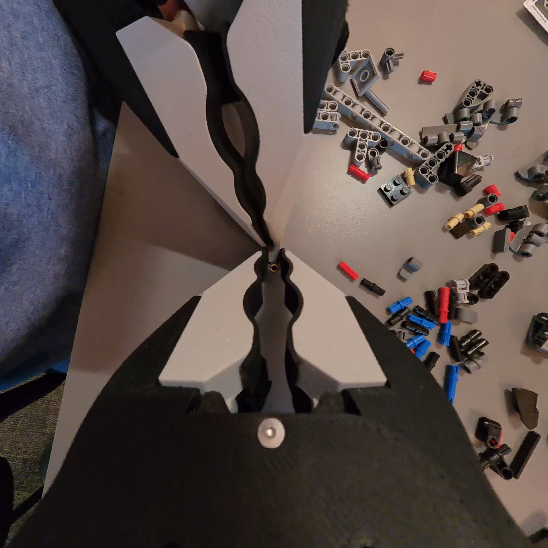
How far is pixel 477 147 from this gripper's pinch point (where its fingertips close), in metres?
0.166

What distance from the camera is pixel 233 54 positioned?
0.252 feet

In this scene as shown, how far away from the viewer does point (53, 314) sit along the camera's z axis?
15.2cm

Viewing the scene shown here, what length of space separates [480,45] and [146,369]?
29.5 cm

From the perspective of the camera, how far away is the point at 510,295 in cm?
15.6

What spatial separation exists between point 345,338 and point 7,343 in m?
0.200

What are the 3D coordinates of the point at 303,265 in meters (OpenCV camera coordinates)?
(0.015, -0.004, 0.115)

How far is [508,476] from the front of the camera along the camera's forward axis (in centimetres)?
13.9

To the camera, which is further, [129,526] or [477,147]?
[477,147]

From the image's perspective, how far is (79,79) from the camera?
140 mm

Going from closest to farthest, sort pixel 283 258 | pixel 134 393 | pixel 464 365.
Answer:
pixel 134 393 → pixel 283 258 → pixel 464 365

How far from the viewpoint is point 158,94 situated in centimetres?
8.7

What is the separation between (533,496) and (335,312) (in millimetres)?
197

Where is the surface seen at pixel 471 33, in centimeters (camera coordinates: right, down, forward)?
(14.8, -18.1, 17.3)

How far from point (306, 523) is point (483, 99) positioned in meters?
0.253

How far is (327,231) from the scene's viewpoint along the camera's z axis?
0.161 metres

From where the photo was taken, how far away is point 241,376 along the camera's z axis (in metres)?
0.070

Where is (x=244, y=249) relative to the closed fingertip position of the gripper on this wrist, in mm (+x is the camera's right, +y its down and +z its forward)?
(-21, -2, 7)

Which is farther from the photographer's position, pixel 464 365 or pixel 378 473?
pixel 464 365

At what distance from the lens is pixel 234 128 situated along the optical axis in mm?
166

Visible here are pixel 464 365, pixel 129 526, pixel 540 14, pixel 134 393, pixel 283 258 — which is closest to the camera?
pixel 129 526

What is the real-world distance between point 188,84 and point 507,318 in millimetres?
225

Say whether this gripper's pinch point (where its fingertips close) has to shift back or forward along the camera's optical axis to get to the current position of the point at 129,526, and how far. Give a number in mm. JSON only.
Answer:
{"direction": "back", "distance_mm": 115}

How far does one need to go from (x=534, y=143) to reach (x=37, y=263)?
0.338m

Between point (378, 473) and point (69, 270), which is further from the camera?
point (69, 270)

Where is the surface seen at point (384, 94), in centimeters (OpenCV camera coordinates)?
(8.1, -13.2, 16.9)

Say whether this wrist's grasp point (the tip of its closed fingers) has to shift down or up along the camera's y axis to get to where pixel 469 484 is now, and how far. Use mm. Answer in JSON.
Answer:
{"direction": "down", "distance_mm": 57}
